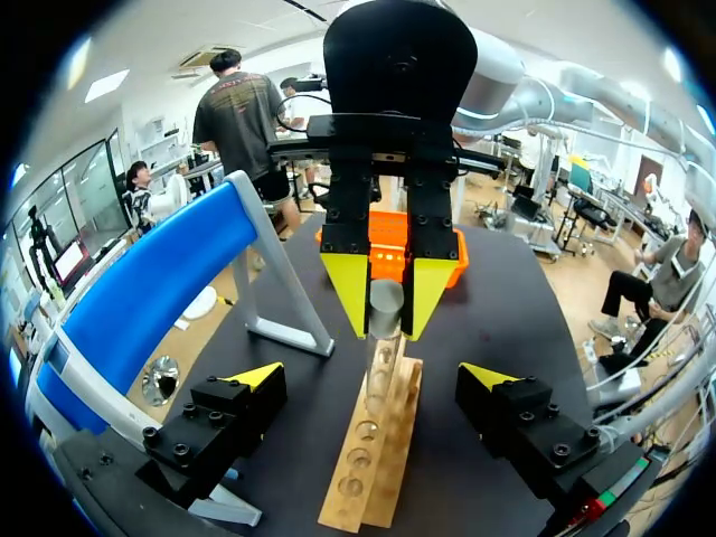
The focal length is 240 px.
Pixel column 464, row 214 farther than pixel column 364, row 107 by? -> 242.9 centimetres.
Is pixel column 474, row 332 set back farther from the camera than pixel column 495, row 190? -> No.
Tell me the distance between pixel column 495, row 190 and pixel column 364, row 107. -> 407.1 centimetres.
